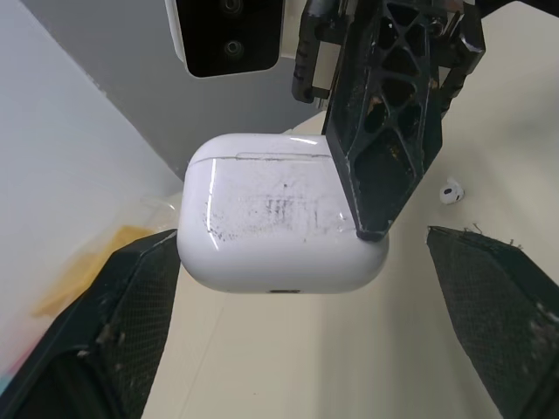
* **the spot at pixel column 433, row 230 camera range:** 9 cm.
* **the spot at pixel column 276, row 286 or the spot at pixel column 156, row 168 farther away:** The spot at pixel column 156, row 168.
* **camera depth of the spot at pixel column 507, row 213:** 22 cm.
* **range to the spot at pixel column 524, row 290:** 6 cm.
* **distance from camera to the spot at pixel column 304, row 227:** 8 cm.
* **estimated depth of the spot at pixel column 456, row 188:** 26 cm.
